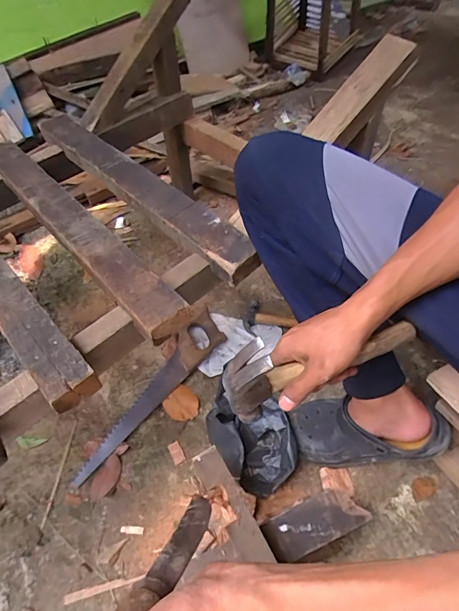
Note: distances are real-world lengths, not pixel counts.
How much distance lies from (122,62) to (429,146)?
3.710 ft

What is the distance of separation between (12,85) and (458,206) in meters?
1.290

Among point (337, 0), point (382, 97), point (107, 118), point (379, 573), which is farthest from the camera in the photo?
point (337, 0)

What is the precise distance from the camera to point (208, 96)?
155.2 centimetres

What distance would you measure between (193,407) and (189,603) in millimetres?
553

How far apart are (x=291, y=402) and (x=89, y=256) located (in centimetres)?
36.7

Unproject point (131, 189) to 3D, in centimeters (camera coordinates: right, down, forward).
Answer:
(-16.9, -20.1, 67.8)

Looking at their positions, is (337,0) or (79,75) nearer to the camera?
(79,75)

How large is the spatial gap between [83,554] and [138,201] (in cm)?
58.1

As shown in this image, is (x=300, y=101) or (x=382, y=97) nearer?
(x=382, y=97)

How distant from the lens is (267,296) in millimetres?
960

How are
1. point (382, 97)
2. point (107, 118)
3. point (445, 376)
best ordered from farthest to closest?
point (107, 118), point (382, 97), point (445, 376)

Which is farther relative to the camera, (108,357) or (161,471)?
(161,471)

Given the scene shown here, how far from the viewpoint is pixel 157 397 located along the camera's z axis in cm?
78.7

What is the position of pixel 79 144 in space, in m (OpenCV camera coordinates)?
(-0.295, -0.318, 0.774)

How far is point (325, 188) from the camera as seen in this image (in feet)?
1.506

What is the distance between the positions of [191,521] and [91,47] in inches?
61.50

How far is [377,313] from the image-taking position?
1.284 ft

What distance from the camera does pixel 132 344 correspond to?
0.568 metres

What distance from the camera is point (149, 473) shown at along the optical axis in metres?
0.705

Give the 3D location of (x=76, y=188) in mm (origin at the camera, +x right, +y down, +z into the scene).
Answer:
(-452, -347, 1161)

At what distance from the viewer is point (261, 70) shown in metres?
1.900

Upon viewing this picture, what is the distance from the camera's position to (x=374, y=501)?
0.664 m
